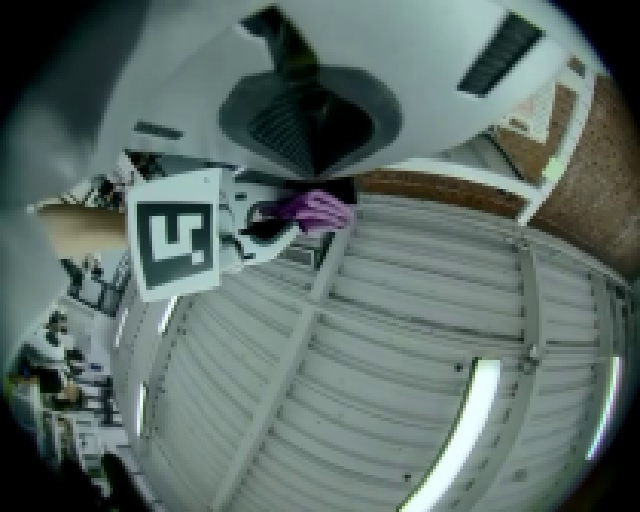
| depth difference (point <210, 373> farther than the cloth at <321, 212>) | 3.4 feet |
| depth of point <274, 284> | 5.1 feet |
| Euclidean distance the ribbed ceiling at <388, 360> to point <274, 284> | 4.2 feet |
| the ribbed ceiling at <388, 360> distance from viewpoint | 3.1 feet |
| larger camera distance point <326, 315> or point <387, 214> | point <387, 214> |
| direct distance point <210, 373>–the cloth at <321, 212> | 7.0 feet |
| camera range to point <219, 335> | 4.7 feet |
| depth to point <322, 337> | 3.8 feet |
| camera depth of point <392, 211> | 4.2 feet |
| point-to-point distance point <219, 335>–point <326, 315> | 4.2 feet |
